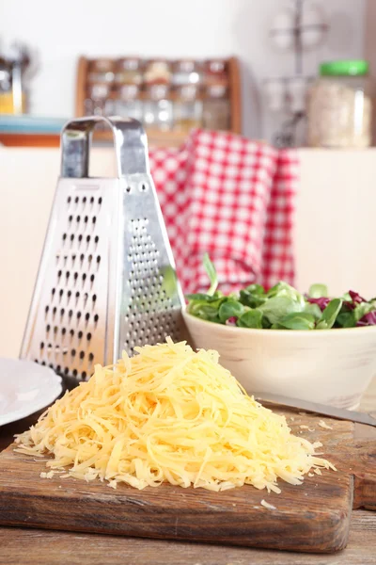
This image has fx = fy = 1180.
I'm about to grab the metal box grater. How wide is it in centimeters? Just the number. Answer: 10
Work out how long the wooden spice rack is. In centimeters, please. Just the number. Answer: 34
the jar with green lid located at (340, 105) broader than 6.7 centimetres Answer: Yes.
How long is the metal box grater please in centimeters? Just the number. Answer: 20
